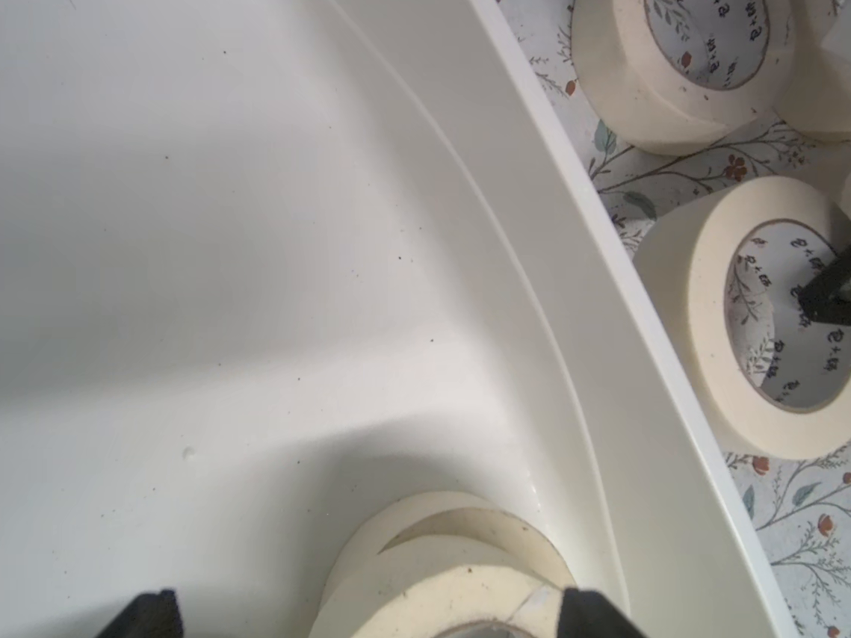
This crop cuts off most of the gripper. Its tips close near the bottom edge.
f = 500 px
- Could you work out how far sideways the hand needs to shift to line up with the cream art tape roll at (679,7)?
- 19.4 centimeters to the right to line up with the cream art tape roll at (679,7).
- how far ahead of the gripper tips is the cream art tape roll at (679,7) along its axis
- 29.6 centimeters or so.
